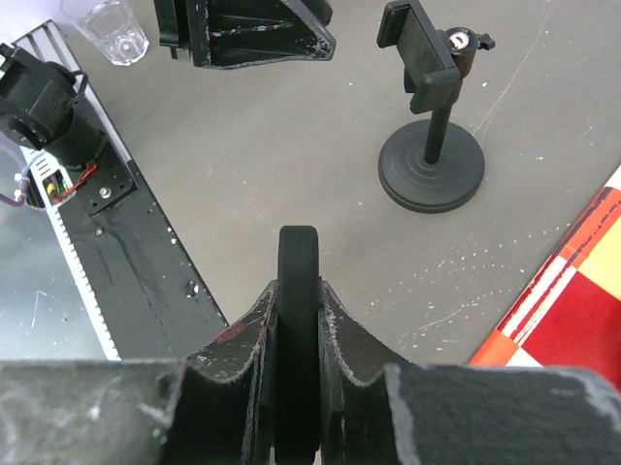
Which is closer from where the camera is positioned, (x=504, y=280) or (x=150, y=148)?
(x=504, y=280)

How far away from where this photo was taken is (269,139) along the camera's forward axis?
47.6cm

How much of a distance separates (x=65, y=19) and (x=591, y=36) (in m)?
0.788

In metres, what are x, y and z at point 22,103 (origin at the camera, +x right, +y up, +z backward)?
(-0.295, 0.136, -0.385)

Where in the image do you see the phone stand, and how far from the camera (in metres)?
[432, 160], 0.399 metres

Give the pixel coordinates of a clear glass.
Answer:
(107,29)

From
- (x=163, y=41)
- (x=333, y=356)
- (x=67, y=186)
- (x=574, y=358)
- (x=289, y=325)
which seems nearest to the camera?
(x=333, y=356)

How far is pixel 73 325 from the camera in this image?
428mm

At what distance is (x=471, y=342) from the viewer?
354 millimetres

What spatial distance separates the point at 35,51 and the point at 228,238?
510mm

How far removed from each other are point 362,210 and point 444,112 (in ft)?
0.444

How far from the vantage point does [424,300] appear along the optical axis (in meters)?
0.375

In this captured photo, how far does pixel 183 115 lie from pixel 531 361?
19.45 inches

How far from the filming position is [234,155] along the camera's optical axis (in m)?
0.477

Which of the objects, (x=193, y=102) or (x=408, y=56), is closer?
(x=408, y=56)

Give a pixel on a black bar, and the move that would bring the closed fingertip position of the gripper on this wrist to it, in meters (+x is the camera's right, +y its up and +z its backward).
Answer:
[298,291], offset (0.000, 0.004, 0.037)

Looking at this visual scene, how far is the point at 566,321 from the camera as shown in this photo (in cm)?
33.7

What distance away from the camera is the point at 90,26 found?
1.702 feet

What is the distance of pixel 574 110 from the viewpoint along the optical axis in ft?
1.368

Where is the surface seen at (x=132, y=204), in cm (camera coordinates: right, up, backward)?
(-22.4, 3.9, -47.6)
